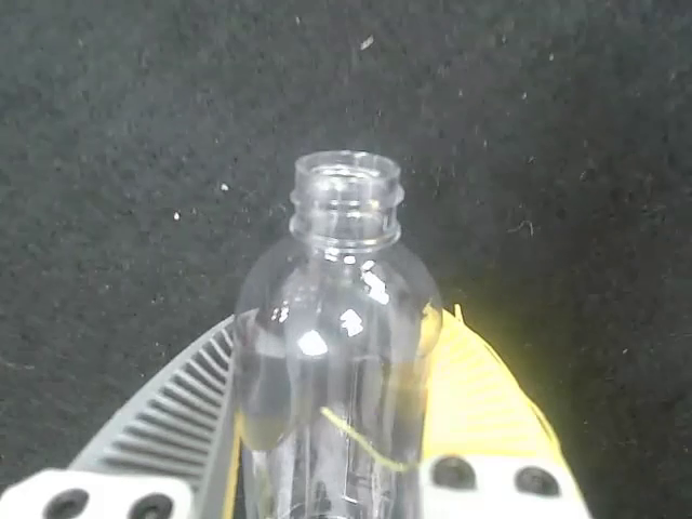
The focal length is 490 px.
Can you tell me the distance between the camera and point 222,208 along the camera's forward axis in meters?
0.13

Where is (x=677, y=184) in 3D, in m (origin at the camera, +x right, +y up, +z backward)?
(0.088, 0.018, -0.126)

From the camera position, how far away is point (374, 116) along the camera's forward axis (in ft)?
0.41

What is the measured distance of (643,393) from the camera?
14.1 centimetres

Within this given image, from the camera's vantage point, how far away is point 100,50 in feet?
0.40

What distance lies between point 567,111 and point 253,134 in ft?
0.26

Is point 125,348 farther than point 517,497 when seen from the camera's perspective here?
Yes

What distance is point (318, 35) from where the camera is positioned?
120mm

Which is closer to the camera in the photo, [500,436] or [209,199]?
[500,436]

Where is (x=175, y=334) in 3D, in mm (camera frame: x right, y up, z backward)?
(-45, -23, -141)

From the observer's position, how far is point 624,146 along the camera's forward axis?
12.4 cm

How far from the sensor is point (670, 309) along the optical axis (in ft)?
0.44

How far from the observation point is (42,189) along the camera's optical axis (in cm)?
13.2

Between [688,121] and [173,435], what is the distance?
0.14 meters

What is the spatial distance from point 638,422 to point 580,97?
94 millimetres

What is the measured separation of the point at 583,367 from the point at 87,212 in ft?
0.47

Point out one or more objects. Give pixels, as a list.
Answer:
- clear bottle (344,270)
